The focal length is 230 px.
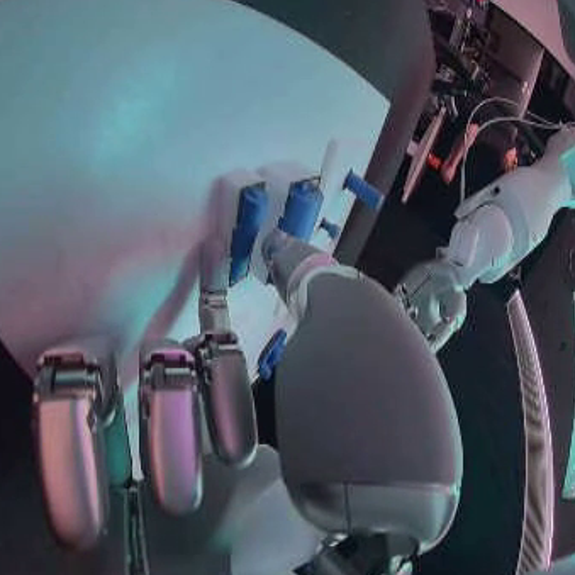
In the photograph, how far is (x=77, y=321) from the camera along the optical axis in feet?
0.23

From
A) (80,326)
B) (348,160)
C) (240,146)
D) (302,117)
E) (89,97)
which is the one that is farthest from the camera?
(348,160)

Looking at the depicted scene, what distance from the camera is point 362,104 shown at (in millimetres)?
201

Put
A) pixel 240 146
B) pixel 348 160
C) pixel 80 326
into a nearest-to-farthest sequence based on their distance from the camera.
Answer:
pixel 80 326, pixel 240 146, pixel 348 160

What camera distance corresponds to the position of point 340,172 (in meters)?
0.23

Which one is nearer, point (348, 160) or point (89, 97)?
point (89, 97)

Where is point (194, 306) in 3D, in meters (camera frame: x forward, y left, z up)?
(0.142, 0.061, -0.009)

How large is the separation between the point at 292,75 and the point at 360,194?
14.4cm

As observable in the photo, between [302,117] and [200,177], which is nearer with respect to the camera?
[200,177]

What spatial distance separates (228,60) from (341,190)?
0.641ft

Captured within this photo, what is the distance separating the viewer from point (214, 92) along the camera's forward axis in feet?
0.27

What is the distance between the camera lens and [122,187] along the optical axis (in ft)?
0.23

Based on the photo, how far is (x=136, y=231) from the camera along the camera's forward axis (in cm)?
8.3

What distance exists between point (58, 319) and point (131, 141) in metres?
0.07

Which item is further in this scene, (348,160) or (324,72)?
(348,160)

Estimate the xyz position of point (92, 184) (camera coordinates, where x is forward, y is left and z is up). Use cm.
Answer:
(5.8, 6.6, 3.1)

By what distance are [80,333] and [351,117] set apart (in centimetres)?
24.5

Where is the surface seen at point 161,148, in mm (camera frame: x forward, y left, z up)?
(76, 48, 46)

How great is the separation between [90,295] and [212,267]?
0.07 metres

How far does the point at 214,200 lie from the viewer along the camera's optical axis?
0.376ft

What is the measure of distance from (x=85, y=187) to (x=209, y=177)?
0.06m

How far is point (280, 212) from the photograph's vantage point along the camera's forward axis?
14.1 cm

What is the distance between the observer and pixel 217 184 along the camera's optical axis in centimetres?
11.1
